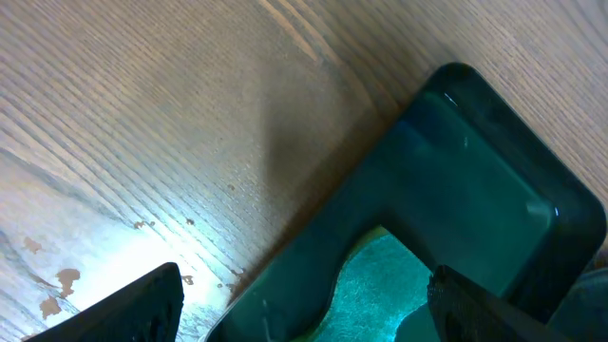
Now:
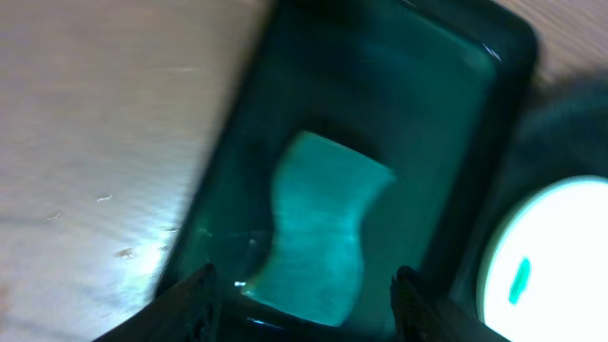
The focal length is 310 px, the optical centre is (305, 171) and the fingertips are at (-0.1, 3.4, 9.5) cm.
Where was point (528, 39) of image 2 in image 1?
[597, 214]
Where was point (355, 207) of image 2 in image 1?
[403, 309]
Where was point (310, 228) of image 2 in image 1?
[359, 316]
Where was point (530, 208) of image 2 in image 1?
out of view
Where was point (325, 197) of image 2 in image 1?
[381, 291]
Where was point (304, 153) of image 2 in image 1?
[375, 245]
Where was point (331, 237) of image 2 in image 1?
[375, 331]
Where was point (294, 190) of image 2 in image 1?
[356, 275]
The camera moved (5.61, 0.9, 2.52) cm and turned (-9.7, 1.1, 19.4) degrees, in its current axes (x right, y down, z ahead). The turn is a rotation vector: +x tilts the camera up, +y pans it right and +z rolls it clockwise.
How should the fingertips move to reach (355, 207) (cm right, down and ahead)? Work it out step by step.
In image 1: (403, 309)
Lens distortion: small
Corrected for the turn = (403, 309) rotated by (9.7, -1.1, -19.4) degrees = (422, 214)
Parallax in x = 422 - 355 = 67 px
Pixels from centre = 422 - 305 = 117 px
Depth = (focal length * move right - pixels from centre * move ahead) / parallax = (310 * 5.61 - 117 * 2.52) / 67 = (1739.1 - 294.84) / 67 = 1444.26 / 67 = 21.6 cm
Right of the camera = (x - centre x) * depth / focal length = (355 - 305) * 21.6 / 310 = 3.5 cm
Down from the camera = (y - centre y) * depth / focal length = (207 - 171) * 21.6 / 310 = 2.5 cm
From the fingertips = (right, down, depth) - fingertips = (3.5, 2.5, 21.6) - (-0.1, 3.4, 9.5) = (3.6, -0.9, 12.1) cm
Is that point where the fingertips would close? no
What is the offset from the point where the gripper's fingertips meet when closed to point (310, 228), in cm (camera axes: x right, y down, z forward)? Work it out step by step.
In image 1: (359, 316)
Lens distortion: small
Corrected for the turn = (359, 316) rotated by (9.7, -1.1, -19.4) degrees = (384, 234)
Parallax in x = 384 - 310 = 74 px
Pixels from centre = 384 - 305 = 79 px
Depth = (focal length * move right - pixels from centre * move ahead) / parallax = (310 * 5.61 - 79 * 2.52) / 74 = (1739.1 - 199.08) / 74 = 1540.02 / 74 = 20.8 cm
Right of the camera = (x - centre x) * depth / focal length = (310 - 305) * 20.8 / 310 = 0.3 cm
Down from the camera = (y - centre y) * depth / focal length = (228 - 171) * 20.8 / 310 = 3.8 cm
From the fingertips = (right, down, depth) - fingertips = (0.3, 3.8, 20.8) - (-0.1, 3.4, 9.5) = (0.4, 0.4, 11.3) cm
Is that point where the fingertips would close? no
